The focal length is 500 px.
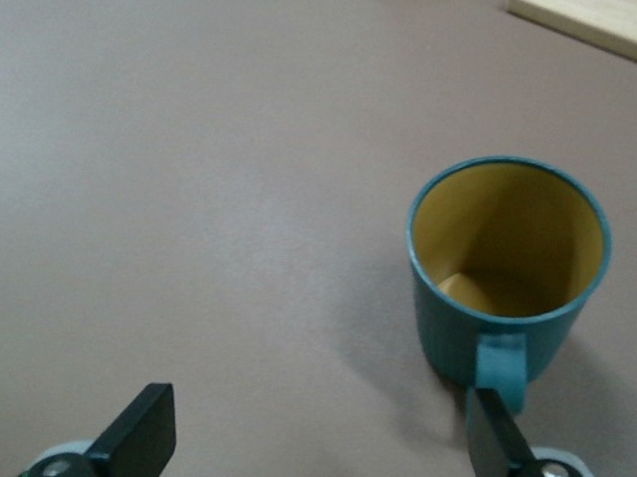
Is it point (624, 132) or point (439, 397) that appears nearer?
point (439, 397)

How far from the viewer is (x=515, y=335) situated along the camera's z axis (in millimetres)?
185

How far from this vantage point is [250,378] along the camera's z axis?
0.943 feet

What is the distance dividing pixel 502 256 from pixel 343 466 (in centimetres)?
14.0

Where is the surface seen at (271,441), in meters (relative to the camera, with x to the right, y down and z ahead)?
(-0.024, 0.106, 0.265)

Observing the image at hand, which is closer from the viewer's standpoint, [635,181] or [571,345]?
[571,345]

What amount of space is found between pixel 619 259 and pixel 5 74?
1.882 ft

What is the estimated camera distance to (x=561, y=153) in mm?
338

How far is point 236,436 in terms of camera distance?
0.270m

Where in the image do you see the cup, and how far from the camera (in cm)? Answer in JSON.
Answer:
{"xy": [508, 270], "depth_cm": 28.5}

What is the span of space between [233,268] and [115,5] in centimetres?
40.2

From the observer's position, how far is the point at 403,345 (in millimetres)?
281

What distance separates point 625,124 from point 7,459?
0.442 meters

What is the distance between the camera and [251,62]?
18.12 inches

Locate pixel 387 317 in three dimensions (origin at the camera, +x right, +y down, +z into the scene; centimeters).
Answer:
(4.1, 4.6, 29.3)

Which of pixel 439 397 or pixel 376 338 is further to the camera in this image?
pixel 376 338

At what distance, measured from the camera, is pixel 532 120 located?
359 mm

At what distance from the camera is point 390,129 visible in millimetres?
380
